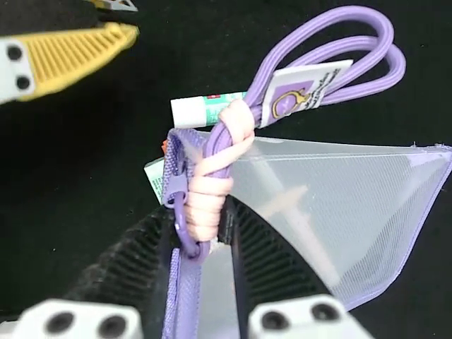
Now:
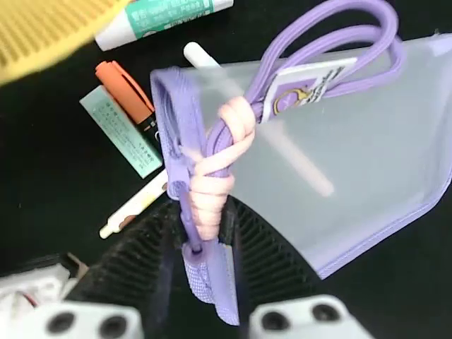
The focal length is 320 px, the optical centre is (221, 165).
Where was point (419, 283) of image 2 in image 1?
out of view
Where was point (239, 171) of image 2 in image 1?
hidden
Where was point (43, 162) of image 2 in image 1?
[90, 213]
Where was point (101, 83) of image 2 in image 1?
[162, 154]
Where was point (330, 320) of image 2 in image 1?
on the gripper
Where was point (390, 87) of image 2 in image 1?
[402, 200]
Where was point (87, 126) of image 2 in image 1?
[140, 188]
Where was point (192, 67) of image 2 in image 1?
hidden
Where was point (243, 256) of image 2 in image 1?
on the gripper
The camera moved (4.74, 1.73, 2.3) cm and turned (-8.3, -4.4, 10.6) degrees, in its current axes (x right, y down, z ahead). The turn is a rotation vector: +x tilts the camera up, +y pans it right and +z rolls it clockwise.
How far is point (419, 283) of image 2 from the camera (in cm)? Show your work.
Same point in image 1: out of view, so can't triangulate
Depth ~ 27.9 cm
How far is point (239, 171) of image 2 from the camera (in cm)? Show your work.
Same point in image 1: hidden, so can't triangulate
Depth ~ 22.8 cm
